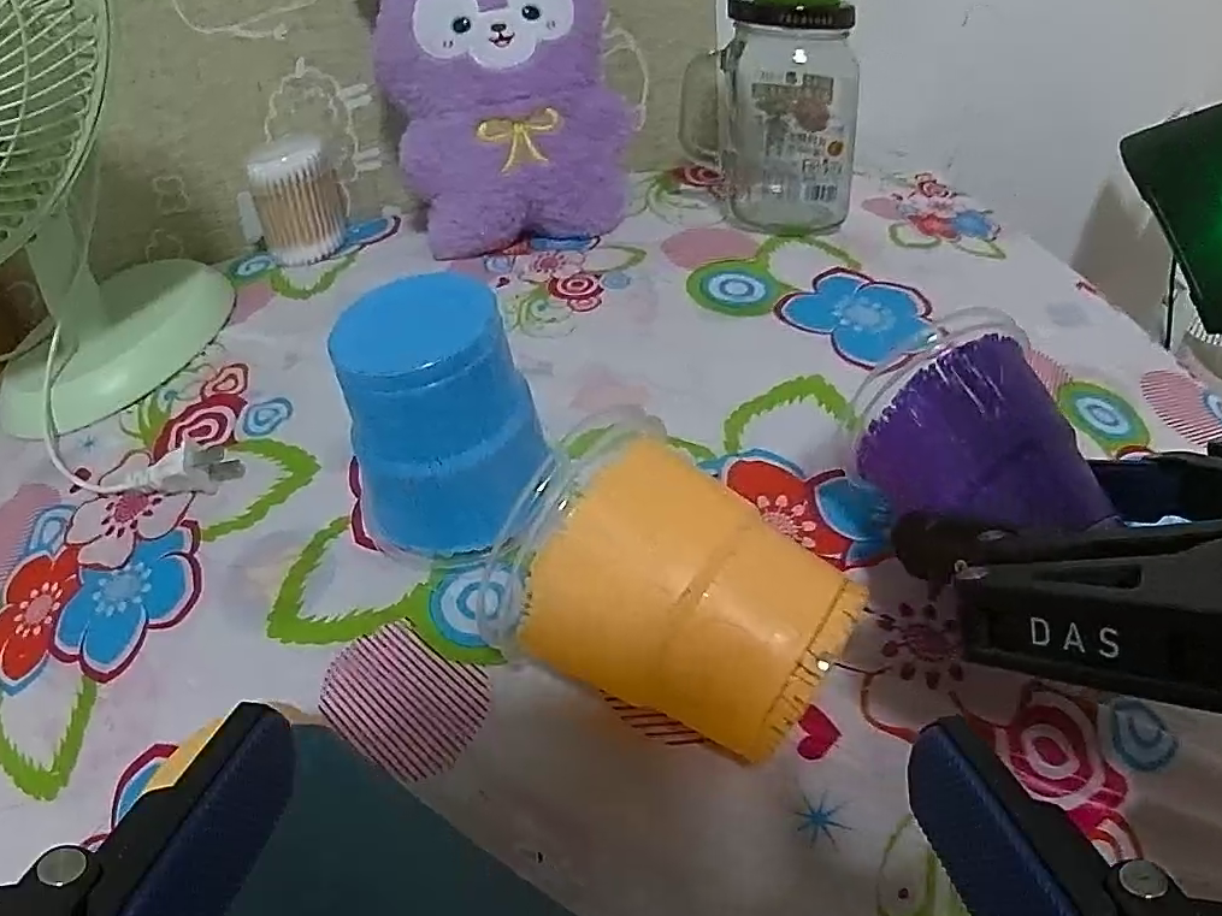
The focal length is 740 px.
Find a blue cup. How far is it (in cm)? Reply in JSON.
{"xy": [446, 437], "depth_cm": 21.5}
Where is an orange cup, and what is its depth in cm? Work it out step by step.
Pixel: (639, 579)
Edge pixels: (523, 500), (818, 684)
Span in pixels = √((818 - 523)² + (684 - 500)²) = 348 px
Actual span ≈ 8.1 cm
Distance = focal length · actual span / span in pixels = 740 · 8.1 / 348 = 17.2 cm
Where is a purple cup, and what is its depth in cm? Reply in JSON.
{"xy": [961, 432], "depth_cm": 18.6}
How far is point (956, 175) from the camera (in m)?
0.569
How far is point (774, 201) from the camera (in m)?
0.398
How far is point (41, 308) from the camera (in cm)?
43.2
